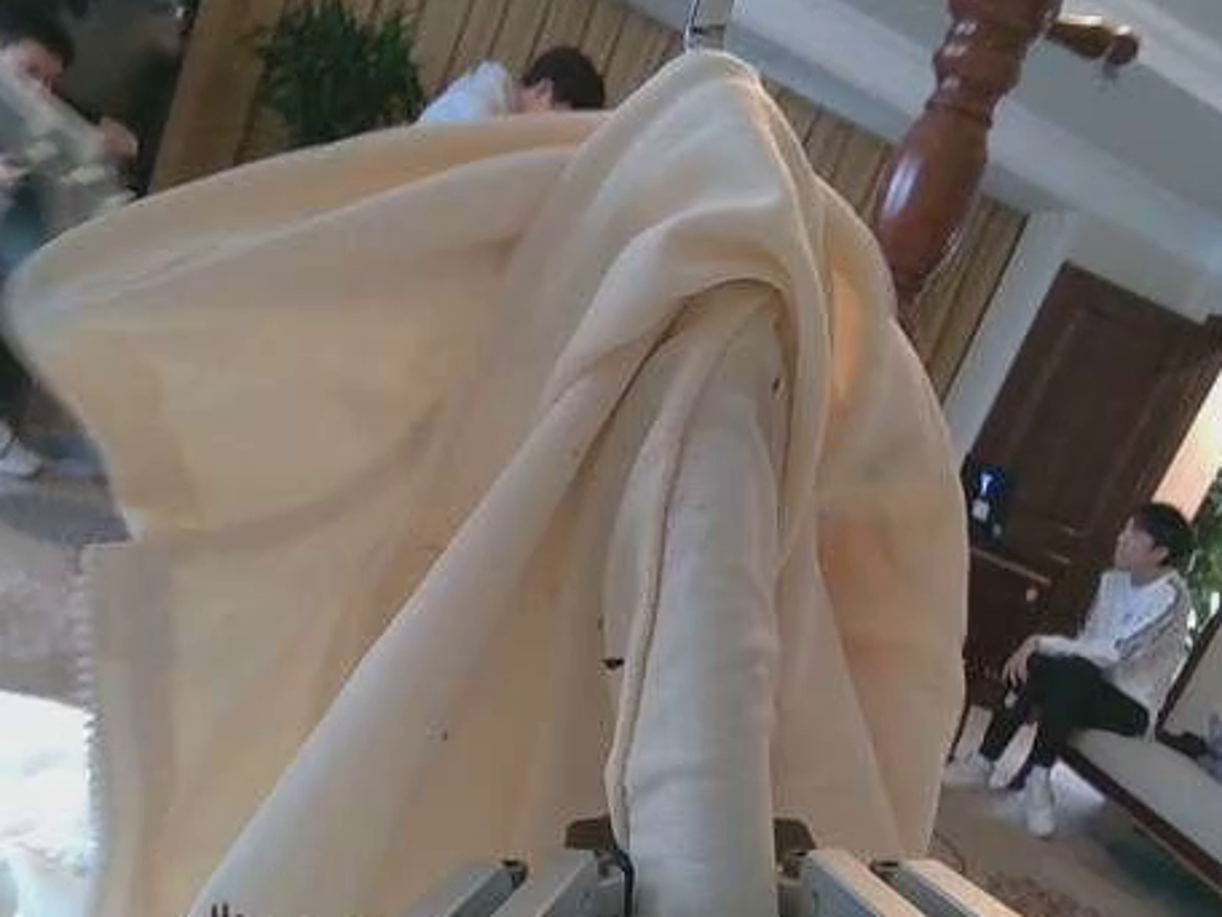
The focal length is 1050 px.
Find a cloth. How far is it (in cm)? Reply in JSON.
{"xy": [1132, 634], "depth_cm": 358.1}
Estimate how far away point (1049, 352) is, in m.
4.612
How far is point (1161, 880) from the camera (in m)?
3.534
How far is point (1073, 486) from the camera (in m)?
4.768
